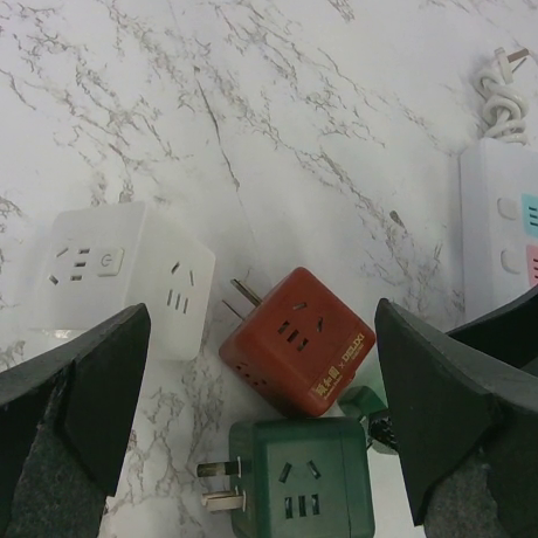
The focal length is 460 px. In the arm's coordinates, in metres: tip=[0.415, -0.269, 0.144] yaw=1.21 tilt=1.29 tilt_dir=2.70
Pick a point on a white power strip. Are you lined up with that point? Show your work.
White power strip: at (512, 187)
Going straight down, the gripper lands at: (201, 375)
Error right in the image ≈ 0.220 m
Error up in the image ≈ 0.140 m
Image right, in the arm's axes = (cos(yaw), sin(yaw)) = (cos(1.21), sin(1.21)) = (0.353, 0.936)
Image up, in the arm's axes = (-sin(yaw), cos(yaw)) = (-0.936, 0.353)
Move = error right × image right + error up × image up = 0.220 × (0.353, 0.936) + 0.140 × (-0.936, 0.353) = (-0.053, 0.255) m
Target = tip + move = (0.415, -0.269) + (-0.053, 0.255) = (0.362, -0.014) m
Distance to move = √((-0.053)² + 0.255²) = 0.260 m
Lined up (within 0.02 m)? 0.260 ≥ 0.02, so no
